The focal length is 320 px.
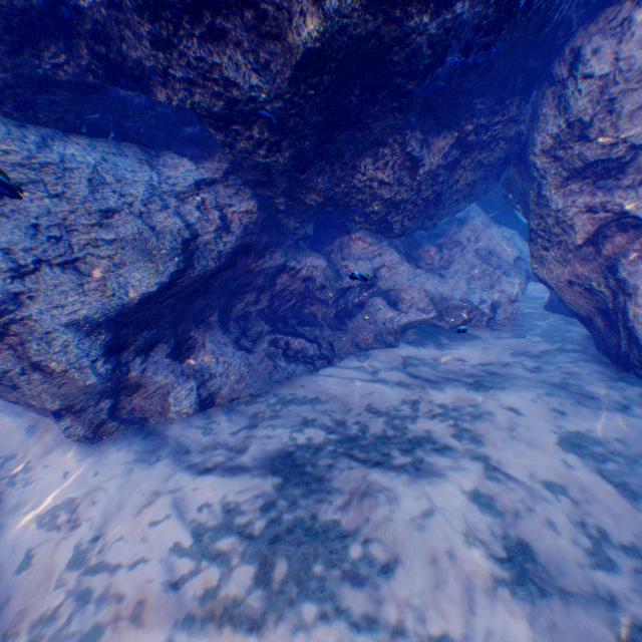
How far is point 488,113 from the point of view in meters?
4.38

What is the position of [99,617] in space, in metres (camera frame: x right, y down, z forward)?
(-1.59, 2.13, 2.30)

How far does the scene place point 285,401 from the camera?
4453 mm

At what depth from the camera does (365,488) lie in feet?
9.63

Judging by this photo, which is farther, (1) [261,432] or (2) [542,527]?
(1) [261,432]

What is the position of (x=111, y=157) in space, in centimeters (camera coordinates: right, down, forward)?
(-252, -196, 386)

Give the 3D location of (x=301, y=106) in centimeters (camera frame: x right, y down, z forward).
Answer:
(-20, -219, 329)

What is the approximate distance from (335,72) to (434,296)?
4437 mm

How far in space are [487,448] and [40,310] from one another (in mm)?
4951

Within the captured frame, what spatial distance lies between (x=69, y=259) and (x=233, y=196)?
2.09 m

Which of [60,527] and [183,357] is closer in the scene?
[60,527]

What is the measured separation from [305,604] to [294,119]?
13.8 feet

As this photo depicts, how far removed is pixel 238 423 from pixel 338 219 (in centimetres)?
408

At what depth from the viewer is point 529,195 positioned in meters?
4.70

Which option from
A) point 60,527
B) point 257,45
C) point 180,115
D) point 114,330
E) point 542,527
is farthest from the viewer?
point 180,115

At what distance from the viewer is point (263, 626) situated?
6.70 feet

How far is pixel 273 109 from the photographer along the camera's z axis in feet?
10.6

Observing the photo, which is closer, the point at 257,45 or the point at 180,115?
the point at 257,45

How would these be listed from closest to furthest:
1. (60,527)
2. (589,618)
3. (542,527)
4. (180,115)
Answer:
(589,618), (542,527), (60,527), (180,115)

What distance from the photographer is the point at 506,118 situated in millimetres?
4527

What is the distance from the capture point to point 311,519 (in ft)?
8.88

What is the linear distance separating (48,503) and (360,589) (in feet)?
11.7

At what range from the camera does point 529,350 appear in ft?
17.0
